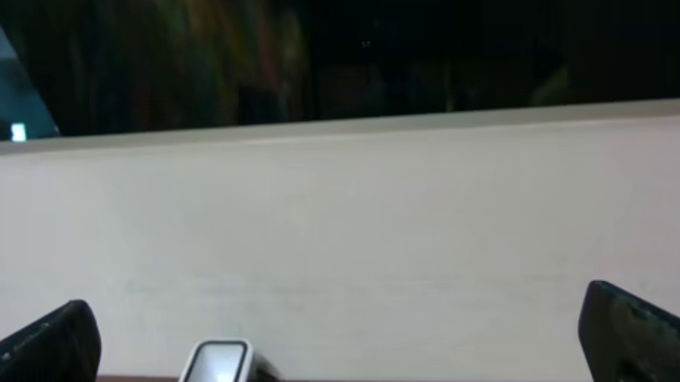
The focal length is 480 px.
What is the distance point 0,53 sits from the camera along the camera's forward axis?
0.699m

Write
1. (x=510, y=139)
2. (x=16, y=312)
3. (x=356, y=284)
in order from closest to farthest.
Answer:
1. (x=510, y=139)
2. (x=356, y=284)
3. (x=16, y=312)

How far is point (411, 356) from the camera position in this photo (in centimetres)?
69.7

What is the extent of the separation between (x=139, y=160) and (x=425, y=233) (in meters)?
0.413

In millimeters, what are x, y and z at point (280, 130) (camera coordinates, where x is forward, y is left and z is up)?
(653, 82, 84)

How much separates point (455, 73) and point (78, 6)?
0.555m

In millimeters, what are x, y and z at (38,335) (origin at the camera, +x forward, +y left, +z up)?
(78, 50, -24)

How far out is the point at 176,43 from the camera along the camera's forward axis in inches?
26.39

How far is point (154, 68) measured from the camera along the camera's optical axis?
68.1cm

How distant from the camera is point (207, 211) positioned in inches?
26.47

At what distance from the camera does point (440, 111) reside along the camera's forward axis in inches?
25.89

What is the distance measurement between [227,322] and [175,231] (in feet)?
0.505

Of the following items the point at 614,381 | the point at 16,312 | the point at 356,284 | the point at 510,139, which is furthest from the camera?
the point at 16,312

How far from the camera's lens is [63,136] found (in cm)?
71.7

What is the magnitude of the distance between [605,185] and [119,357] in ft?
2.430

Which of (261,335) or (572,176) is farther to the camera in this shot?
(261,335)

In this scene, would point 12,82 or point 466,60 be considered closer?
point 466,60

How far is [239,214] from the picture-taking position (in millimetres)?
670

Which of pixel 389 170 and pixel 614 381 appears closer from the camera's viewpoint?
pixel 614 381

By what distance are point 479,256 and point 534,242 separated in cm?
7.3

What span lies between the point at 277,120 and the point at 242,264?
21.2 cm

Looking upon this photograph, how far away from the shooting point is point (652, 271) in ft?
2.082

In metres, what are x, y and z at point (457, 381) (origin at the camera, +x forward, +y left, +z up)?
(0.697, -0.168, -0.270)
